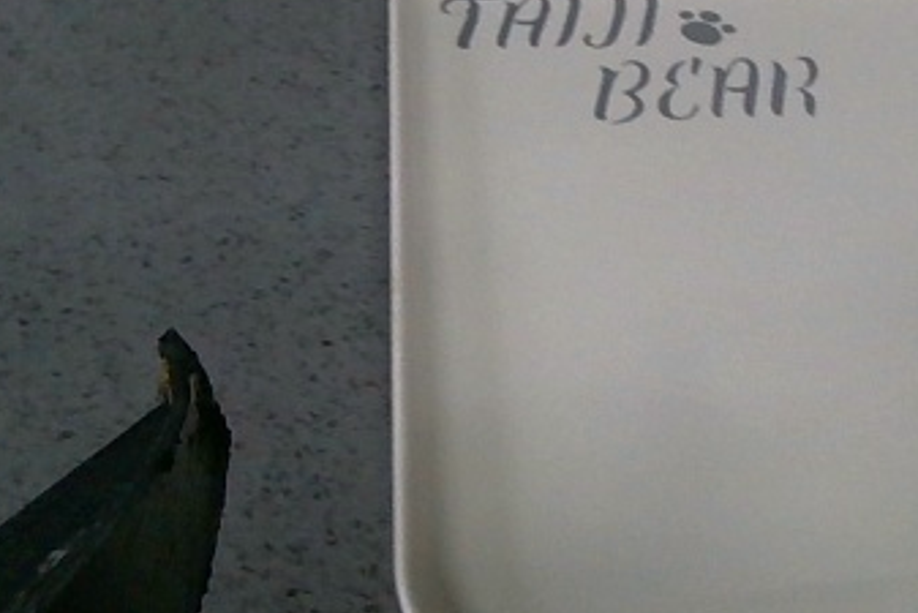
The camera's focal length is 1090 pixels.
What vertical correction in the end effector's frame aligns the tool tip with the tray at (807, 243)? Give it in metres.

0.109 meters down

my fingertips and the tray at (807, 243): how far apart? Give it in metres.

0.237 meters

